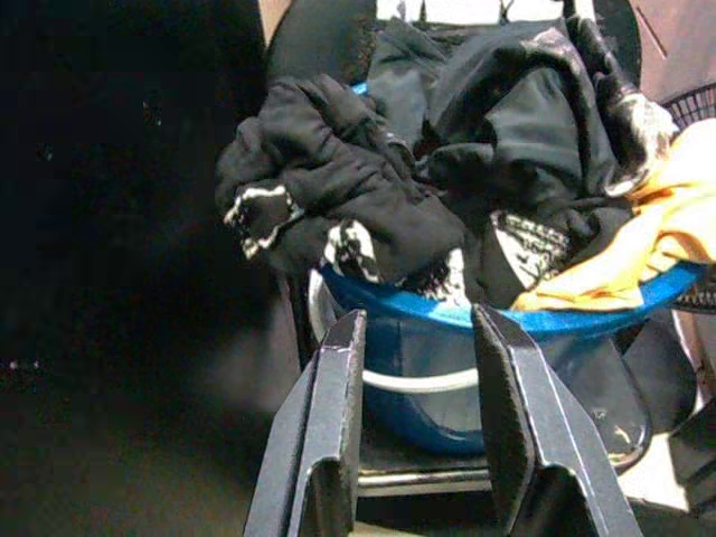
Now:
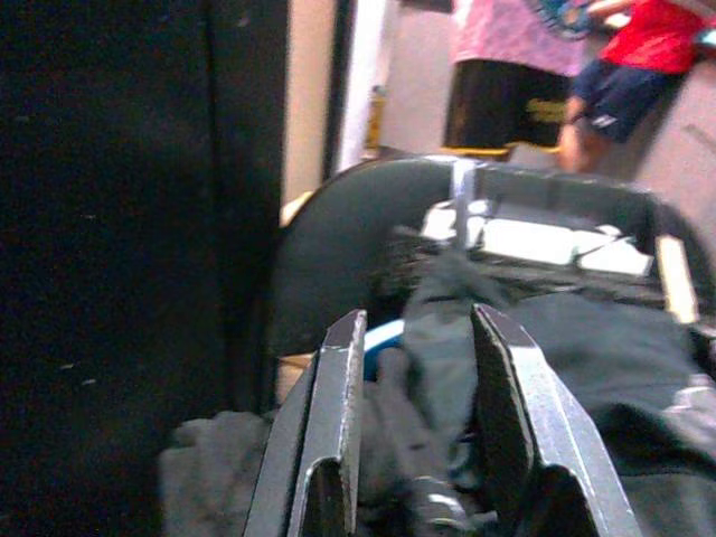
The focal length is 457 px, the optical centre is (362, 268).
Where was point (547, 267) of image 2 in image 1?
[479, 26]
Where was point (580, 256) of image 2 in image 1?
[506, 10]
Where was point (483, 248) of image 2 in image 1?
[426, 20]
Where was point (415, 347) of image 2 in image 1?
[378, 94]
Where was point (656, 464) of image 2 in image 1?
[513, 80]
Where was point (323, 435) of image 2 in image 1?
on the gripper
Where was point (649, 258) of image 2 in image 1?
[563, 4]
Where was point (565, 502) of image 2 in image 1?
on the gripper
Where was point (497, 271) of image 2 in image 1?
[437, 34]
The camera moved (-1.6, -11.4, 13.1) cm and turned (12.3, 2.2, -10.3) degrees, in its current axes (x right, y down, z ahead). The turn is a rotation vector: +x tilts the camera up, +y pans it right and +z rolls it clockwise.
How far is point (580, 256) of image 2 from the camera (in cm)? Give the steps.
In image 1: (506, 10)
Lens distortion: small
Without the rotation = (506, 10) rotated by (-12.3, -2.2, 10.3) degrees = (507, 153)
Disparity in y = 153 - 256 = -103 px
Pixels from centre = 153 - 268 = -115 px
Depth = (focal length * move down - pixels from centre * move ahead) / disparity = (457 * (-11.4) - (-115) * 13.1) / (-103) = (-5209.8 - (-1506.5)) / (-103) = -3703.3 / (-103) = 36.0 cm
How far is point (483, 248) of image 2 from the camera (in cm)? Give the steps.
In image 1: (426, 20)
Lens distortion: small
Without the rotation = (426, 20) rotated by (-12.3, -2.2, 10.3) degrees = (435, 148)
Disparity in y = 148 - 248 = -100 px
Pixels from centre = 148 - 268 = -120 px
Depth = (focal length * move down - pixels from centre * move ahead) / disparity = (457 * (-11.4) - (-120) * 13.1) / (-100) = (-5209.8 - (-1572)) / (-100) = -3637.8 / (-100) = 36.4 cm
